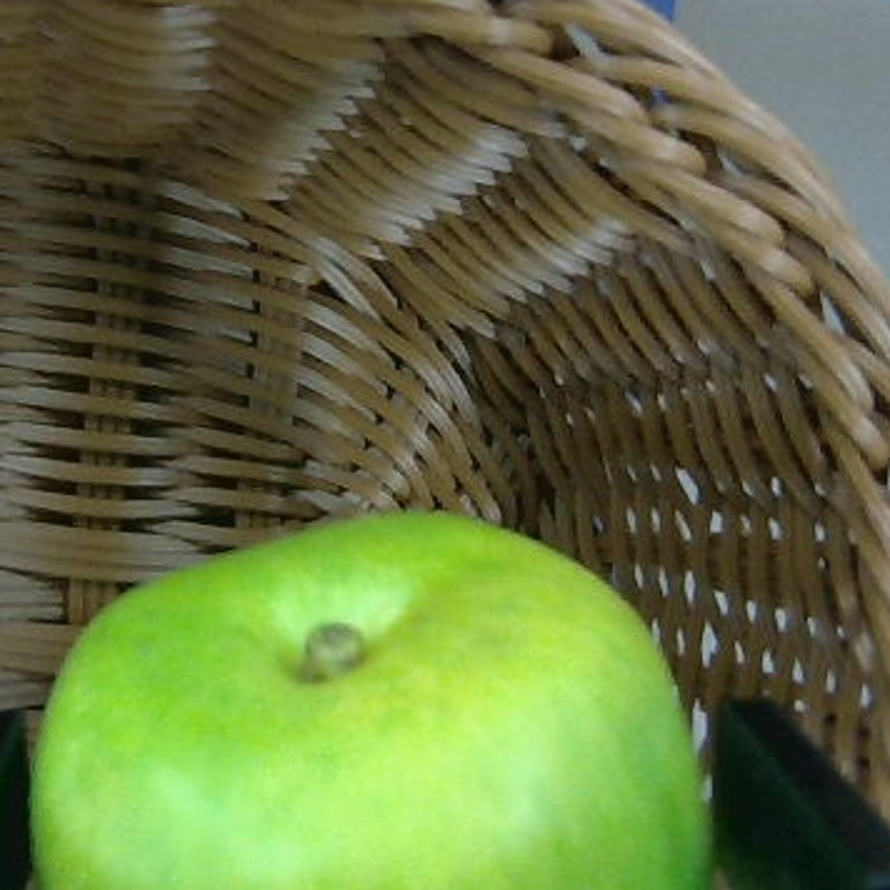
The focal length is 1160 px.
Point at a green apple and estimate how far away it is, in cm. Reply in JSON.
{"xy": [391, 716], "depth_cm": 12.6}
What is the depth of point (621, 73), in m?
0.146
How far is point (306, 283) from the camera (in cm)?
20.7
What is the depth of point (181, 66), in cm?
16.9
